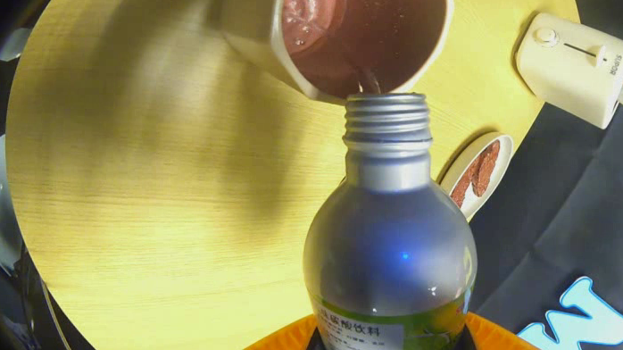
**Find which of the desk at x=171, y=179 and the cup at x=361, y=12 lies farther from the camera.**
The desk

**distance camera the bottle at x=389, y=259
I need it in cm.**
7.7 centimetres

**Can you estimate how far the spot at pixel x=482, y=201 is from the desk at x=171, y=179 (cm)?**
52.9 centimetres

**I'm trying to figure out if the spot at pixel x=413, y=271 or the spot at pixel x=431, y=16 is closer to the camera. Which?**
The spot at pixel x=413, y=271

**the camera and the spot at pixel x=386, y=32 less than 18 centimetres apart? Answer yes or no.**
Yes

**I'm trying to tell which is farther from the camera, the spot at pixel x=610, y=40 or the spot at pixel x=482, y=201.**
The spot at pixel x=482, y=201

